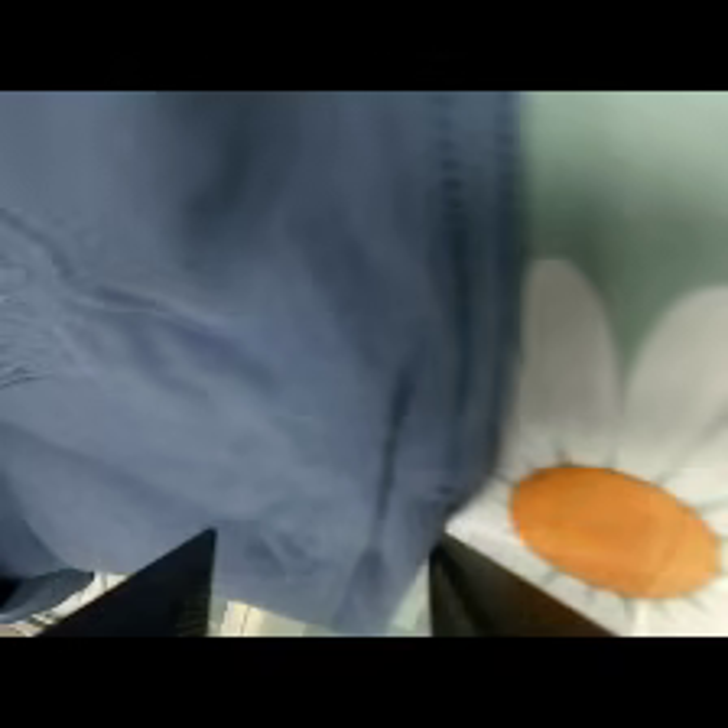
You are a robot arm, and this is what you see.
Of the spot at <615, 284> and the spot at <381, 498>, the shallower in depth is the spot at <615, 284>.
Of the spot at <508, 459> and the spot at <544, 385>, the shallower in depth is the spot at <544, 385>.
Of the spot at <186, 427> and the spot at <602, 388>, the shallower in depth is the spot at <602, 388>.
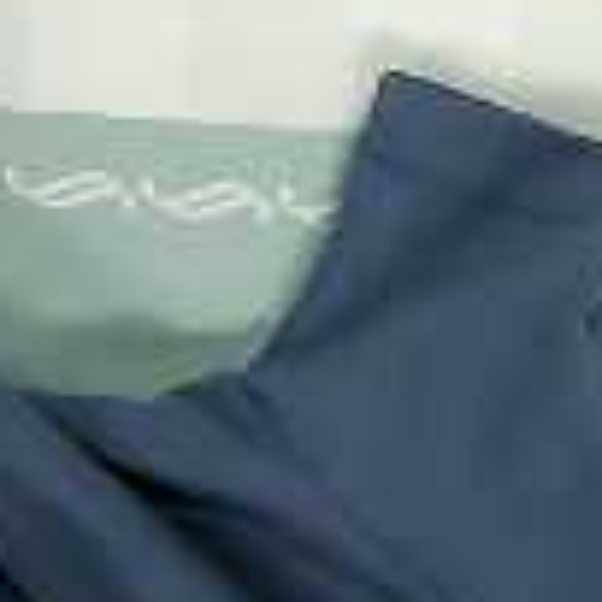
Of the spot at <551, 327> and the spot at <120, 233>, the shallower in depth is the spot at <551, 327>.
